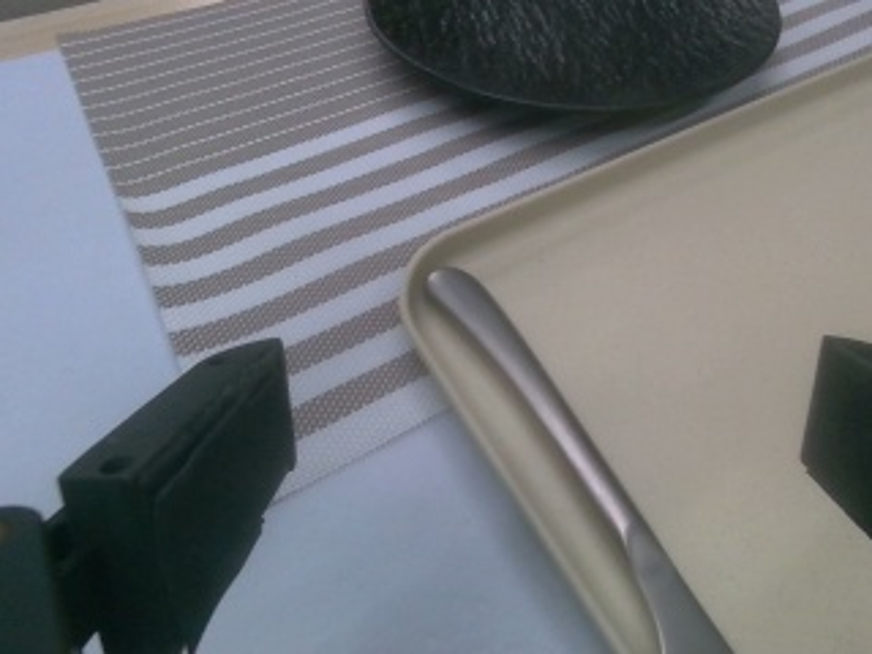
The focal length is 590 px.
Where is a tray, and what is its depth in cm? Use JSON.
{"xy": [848, 211], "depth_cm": 23.5}
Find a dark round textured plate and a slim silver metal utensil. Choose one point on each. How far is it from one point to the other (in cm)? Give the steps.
Dark round textured plate: pixel (576, 55), depth ≈ 28.7 cm
Slim silver metal utensil: pixel (456, 295), depth ≈ 19.8 cm
Gap in the image plane ≈ 13.3 cm
Depth gap = 28.7 − 19.8 = 8.9 cm
Distance = √(gap in the image plane² + depth gap²) = √(13.3² + 8.9²) = 16.0 cm
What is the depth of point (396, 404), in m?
0.18
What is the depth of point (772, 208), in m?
0.23
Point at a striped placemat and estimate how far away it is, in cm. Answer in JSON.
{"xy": [295, 162], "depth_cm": 25.0}
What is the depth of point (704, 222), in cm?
22.7
